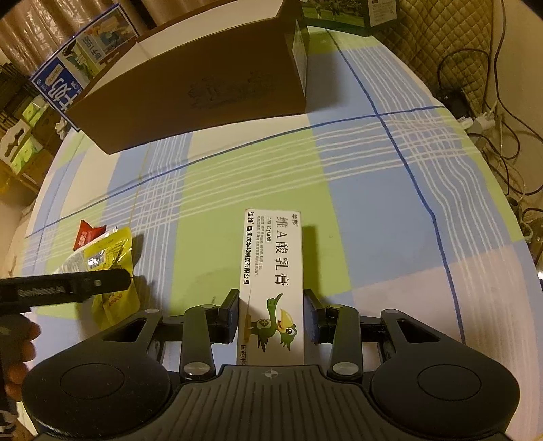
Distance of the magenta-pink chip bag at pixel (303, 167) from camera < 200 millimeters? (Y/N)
can't see any magenta-pink chip bag
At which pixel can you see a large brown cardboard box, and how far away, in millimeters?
(197, 85), 232 millimeters
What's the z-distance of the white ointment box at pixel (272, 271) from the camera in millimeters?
139
